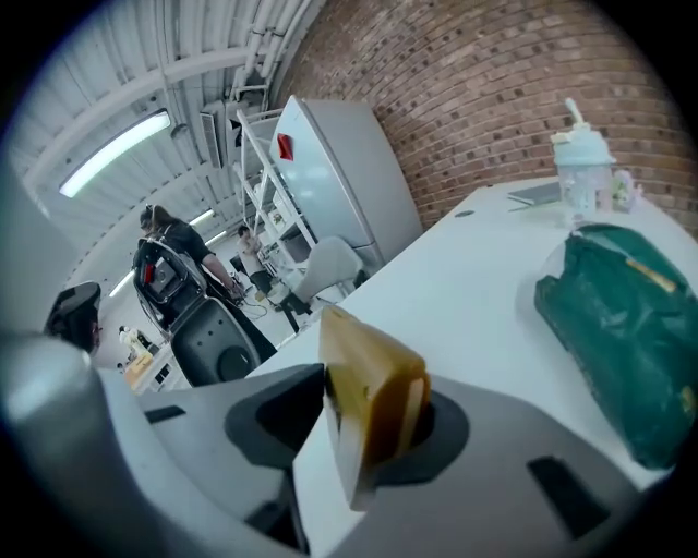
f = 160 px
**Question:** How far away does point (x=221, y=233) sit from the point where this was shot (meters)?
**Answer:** 4.34 m

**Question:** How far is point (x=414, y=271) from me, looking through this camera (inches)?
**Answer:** 11 in

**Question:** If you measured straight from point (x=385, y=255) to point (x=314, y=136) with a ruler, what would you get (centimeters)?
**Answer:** 69 cm

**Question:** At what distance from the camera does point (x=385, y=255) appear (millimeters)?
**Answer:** 886 mm

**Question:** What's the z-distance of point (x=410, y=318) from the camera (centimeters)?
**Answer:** 19 cm

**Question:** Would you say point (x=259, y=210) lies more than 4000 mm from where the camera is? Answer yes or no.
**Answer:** no

